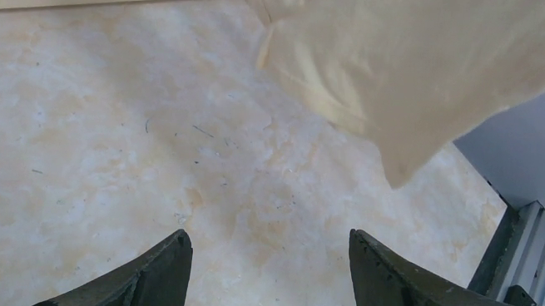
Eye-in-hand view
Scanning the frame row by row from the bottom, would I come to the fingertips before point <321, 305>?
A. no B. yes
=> A
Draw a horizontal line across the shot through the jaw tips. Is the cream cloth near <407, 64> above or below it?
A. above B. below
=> A
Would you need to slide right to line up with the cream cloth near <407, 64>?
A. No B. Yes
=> B
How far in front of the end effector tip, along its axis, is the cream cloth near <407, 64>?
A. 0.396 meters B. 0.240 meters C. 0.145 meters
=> C
